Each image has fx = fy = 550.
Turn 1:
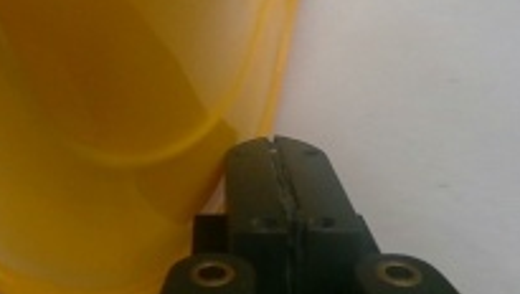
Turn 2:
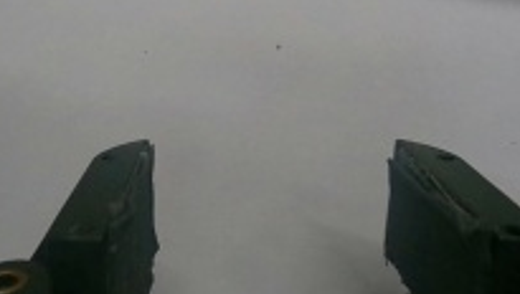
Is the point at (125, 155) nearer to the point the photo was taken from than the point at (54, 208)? Yes.
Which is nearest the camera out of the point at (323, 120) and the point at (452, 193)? The point at (452, 193).
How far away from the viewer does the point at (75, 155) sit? Around 149 millimetres.
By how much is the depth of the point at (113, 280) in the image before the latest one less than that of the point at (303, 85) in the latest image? 57 millimetres.
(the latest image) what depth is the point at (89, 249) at Around 66 millimetres.
